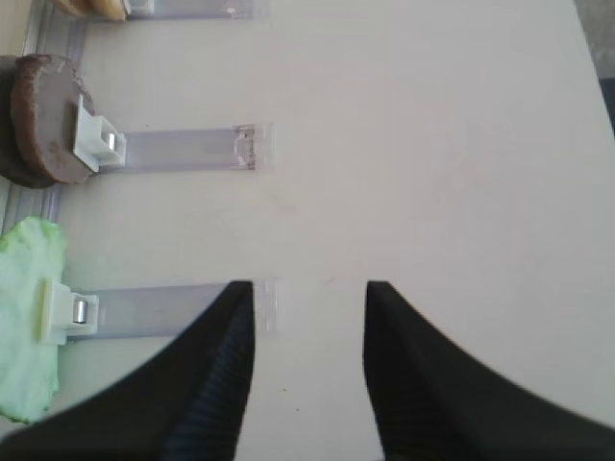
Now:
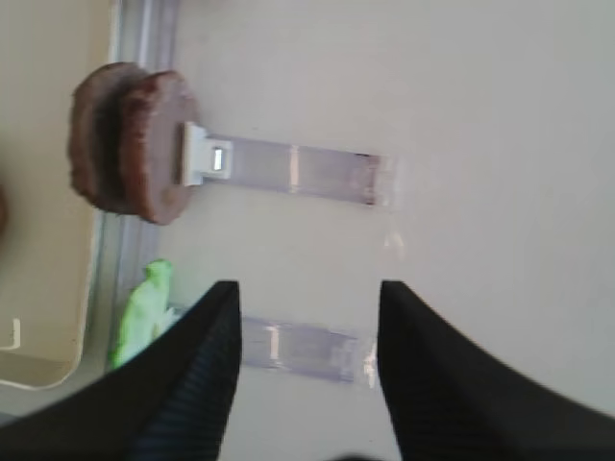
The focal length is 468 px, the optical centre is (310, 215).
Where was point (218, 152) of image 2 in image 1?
[111, 136]
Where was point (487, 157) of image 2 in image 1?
[341, 116]
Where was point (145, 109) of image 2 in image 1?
[32, 62]
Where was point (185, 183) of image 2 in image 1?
[78, 152]
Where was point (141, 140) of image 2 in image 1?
[28, 81]
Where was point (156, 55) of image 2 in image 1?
hidden
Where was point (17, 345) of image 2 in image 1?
out of view
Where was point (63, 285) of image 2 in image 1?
out of view
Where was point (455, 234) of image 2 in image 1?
[329, 178]
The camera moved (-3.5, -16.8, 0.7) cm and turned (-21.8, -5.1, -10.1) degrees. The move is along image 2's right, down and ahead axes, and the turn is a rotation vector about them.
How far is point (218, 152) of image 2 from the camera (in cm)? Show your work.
In image 1: (111, 136)
Lens distortion: small
With the camera's turn undone = (111, 136) rotated by (21.8, 5.1, 10.1) degrees = (166, -100)
Shift in y = -100 − 152 = -252 px
Pixels from centre = -100 − 215 = -315 px
Depth = (focal length × move down − pixels from centre × move ahead) / shift = (468 × (-16.8) − (-315) × 0.7) / (-252) = (-7862.4 − (-220.5)) / (-252) = -7641.9 / (-252) = 30.3 cm
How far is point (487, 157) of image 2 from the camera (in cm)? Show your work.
In image 1: (341, 116)
Lens distortion: small
With the camera's turn undone = (341, 116) rotated by (21.8, 5.1, 10.1) degrees = (431, -86)
Shift in y = -86 − 157 = -243 px
Pixels from centre = -86 − 215 = -301 px
Depth = (focal length × move down − pixels from centre × move ahead) / shift = (468 × (-16.8) − (-301) × 0.7) / (-243) = (-7862.4 − (-210.7)) / (-243) = -7651.7 / (-243) = 31.5 cm
